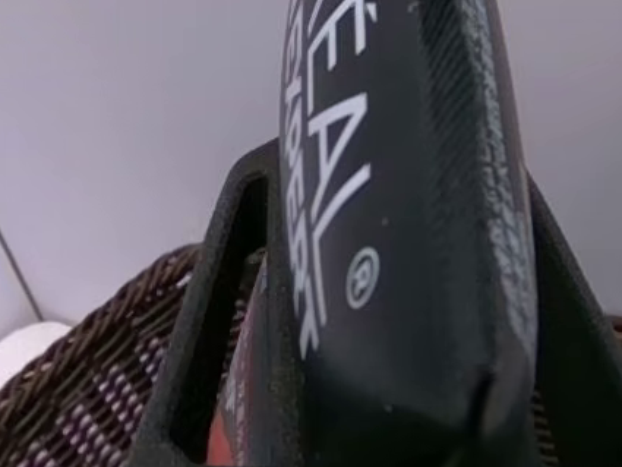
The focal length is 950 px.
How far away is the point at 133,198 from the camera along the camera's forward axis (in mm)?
494

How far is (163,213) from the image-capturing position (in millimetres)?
482

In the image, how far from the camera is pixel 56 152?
0.518m

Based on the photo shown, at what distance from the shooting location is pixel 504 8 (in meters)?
0.290

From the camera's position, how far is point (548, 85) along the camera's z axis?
29.6 centimetres

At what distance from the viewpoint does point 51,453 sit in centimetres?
40.1

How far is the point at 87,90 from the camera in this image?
464 millimetres

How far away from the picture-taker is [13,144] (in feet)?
1.783

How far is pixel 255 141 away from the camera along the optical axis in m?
0.403
